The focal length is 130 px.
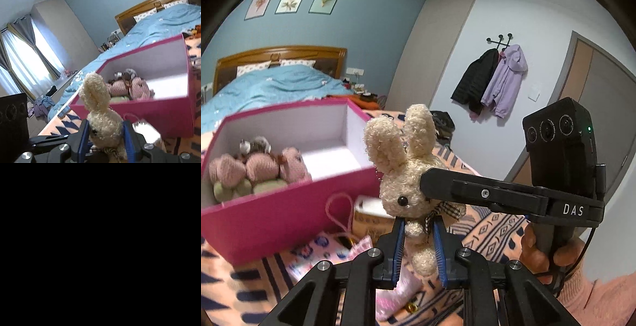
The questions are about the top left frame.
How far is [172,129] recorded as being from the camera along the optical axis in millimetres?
178

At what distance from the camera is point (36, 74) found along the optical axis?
2.45m

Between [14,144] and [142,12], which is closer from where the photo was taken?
[14,144]

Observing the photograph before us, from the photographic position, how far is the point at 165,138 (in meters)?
0.20

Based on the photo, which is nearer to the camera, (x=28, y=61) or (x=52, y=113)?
(x=52, y=113)

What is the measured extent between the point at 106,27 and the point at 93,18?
1.294ft

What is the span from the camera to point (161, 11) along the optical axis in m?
1.47

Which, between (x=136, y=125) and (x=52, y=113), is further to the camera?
(x=52, y=113)

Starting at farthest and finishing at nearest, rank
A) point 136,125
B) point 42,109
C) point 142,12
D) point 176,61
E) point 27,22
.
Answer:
point 27,22 → point 42,109 → point 142,12 → point 176,61 → point 136,125

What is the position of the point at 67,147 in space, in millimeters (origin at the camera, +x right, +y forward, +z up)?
(-22, 72, -43)

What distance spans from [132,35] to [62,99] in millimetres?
1306

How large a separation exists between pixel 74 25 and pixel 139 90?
2918 mm

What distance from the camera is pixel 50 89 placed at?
2.59 meters

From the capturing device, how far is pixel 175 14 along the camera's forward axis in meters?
1.25

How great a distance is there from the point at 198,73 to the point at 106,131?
319 mm

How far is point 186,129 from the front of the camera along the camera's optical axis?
0.527 ft

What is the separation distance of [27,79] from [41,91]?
420mm

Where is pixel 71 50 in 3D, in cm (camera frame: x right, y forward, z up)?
(-63.9, 268.9, 70.3)

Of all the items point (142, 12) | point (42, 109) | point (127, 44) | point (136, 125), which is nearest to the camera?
point (136, 125)

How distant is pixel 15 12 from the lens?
1872mm

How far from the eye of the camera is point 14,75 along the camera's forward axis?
81.34 inches

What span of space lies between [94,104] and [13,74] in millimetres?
2589

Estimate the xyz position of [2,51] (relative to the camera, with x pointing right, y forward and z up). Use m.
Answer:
(-1.954, 1.918, 0.648)
